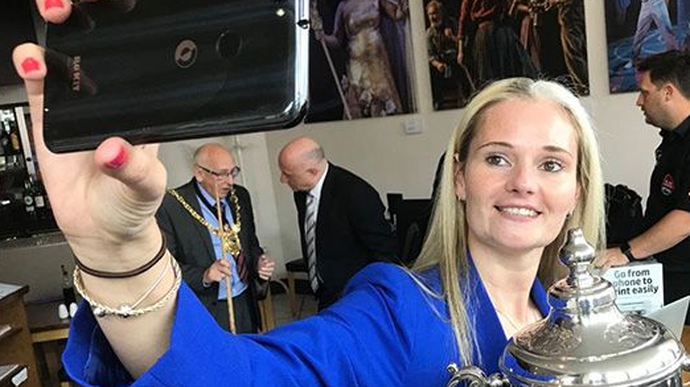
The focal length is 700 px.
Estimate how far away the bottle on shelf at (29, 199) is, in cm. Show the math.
Endpoints: (28, 177), (31, 216)
Real size ≈ 27.4 cm
Size in the image = √((31 − 28)² + (216 − 177)²) = 39 px
Distance = focal length × real size ÷ size in the image = 700 × 27.4 ÷ 39 = 491.8 cm
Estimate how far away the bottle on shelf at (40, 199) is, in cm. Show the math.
Endpoints: (35, 176), (43, 216)
Real size ≈ 28.5 cm
Size in the image = √((43 − 35)² + (216 − 176)²) = 41 px
Distance = focal length × real size ÷ size in the image = 700 × 28.5 ÷ 41 = 486.6 cm
